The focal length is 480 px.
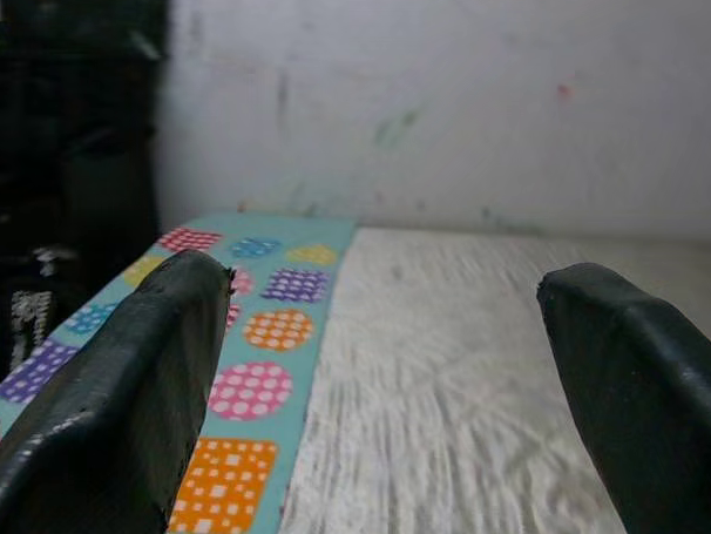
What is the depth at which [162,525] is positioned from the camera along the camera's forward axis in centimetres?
7.3

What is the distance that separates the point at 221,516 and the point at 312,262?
64.9 cm

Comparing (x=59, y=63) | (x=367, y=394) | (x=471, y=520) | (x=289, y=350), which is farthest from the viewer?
(x=59, y=63)

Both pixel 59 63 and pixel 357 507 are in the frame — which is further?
pixel 59 63

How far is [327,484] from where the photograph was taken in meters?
0.565

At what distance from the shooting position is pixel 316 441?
62.6cm

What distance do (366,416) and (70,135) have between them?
2.710ft

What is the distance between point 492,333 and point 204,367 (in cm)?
83.5

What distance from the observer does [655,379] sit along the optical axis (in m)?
0.067

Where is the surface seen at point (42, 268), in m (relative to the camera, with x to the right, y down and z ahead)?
(-0.734, 0.003, 1.103)

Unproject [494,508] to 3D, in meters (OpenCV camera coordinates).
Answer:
(0.157, 0.273, 0.542)

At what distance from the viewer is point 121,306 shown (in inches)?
2.86

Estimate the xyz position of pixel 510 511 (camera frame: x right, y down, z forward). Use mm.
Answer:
(175, 275, 539)

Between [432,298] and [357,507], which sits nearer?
[357,507]

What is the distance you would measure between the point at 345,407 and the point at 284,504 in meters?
0.171

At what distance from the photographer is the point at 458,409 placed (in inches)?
27.04

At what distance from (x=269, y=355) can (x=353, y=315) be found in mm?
193

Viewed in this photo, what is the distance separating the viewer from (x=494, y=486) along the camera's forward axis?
0.568 m

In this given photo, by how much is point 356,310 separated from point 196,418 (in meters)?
0.845

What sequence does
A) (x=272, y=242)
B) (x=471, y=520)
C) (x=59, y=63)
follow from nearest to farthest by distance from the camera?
1. (x=471, y=520)
2. (x=59, y=63)
3. (x=272, y=242)

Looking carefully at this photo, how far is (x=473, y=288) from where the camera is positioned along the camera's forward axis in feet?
3.370

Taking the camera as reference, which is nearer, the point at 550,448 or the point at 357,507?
the point at 357,507

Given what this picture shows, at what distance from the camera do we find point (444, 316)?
3.009 feet
